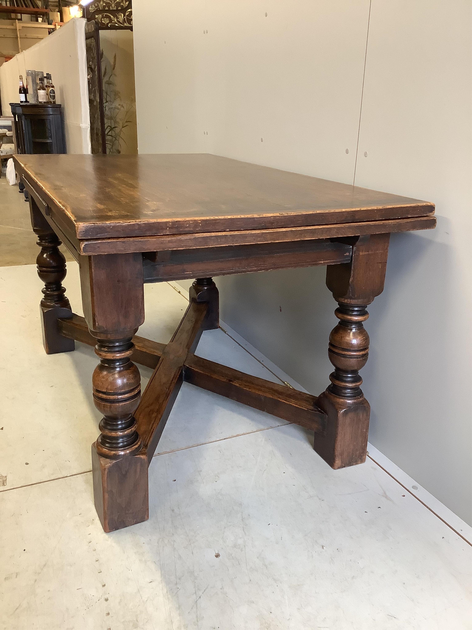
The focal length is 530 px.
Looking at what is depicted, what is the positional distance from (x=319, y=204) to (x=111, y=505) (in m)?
0.68

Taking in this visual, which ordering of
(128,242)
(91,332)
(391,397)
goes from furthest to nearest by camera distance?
1. (391,397)
2. (91,332)
3. (128,242)

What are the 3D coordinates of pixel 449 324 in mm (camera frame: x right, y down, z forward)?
(427, 18, 1066)

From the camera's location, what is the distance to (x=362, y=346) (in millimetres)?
1144

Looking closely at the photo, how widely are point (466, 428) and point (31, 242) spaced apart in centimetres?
301

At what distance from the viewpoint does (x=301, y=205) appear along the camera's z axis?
3.13ft

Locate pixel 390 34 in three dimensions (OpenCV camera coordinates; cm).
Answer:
(32, -58, 111)

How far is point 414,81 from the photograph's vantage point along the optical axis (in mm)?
1064

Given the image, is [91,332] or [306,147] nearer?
[91,332]

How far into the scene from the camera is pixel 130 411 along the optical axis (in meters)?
0.98

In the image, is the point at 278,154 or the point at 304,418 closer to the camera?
the point at 304,418

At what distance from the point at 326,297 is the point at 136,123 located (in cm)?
244

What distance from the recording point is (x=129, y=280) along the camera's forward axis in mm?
857

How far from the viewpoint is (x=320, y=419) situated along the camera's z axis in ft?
4.03

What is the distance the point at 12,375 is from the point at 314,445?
0.97m

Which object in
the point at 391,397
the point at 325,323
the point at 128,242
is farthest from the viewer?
the point at 325,323

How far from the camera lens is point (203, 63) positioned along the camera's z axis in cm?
203

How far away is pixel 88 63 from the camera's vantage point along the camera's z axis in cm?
511

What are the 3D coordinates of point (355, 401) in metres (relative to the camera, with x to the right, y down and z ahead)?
(0.27, 0.19, 1.18)

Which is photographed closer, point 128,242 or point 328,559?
point 128,242

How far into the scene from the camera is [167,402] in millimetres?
1270

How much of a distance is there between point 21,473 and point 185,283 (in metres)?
1.46

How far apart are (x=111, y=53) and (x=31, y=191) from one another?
4.21m
